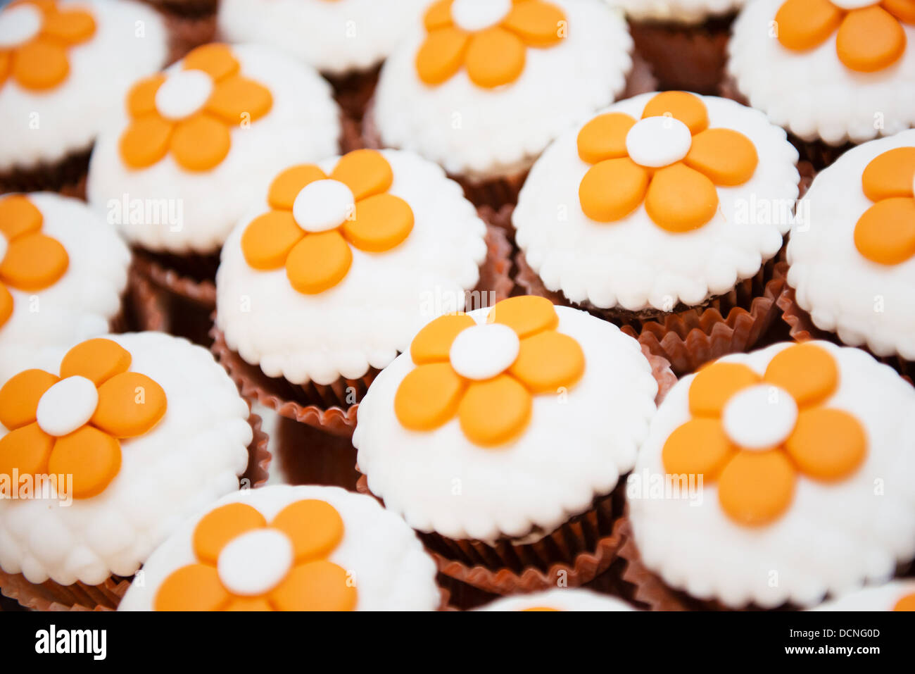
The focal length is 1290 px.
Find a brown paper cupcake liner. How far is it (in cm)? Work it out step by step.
Pixel: (345, 390)
Endpoints: (262, 404), (509, 272)
Span in the image = √((509 - 262)² + (404 - 272)²) = 280 px
Actual span ≈ 7.4 cm
Distance = focal length · actual span / span in the image = 1290 · 7.4 / 280 = 34.1 cm
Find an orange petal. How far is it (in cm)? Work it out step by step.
Pixel: (316, 589)
Endpoints: (270, 592), (354, 586)
Span in the image = √((354 - 270)² + (592 - 586)²) = 84 px
Actual span ≈ 1.7 cm
Distance = focal length · actual span / span in the image = 1290 · 1.7 / 84 = 26.1 cm
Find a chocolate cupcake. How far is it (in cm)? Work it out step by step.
Pixel: (664, 221)
Endpoints: (512, 218), (787, 226)
Span in the image = √((787 - 512)² + (226 - 218)²) = 275 px
Actual span ≈ 6.6 cm
Distance = focal length · actual span / span in the image = 1290 · 6.6 / 275 = 31.0 cm
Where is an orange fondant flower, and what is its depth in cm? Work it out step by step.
Pixel: (262, 561)
Endpoints: (165, 578), (339, 541)
Span in the image = √((339 - 165)² + (578 - 541)²) = 178 px
Actual span ≈ 3.7 cm
Distance = focal length · actual span / span in the image = 1290 · 3.7 / 178 = 26.8 cm
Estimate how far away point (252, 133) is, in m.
0.358
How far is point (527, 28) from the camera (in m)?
0.346
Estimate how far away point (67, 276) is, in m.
0.343
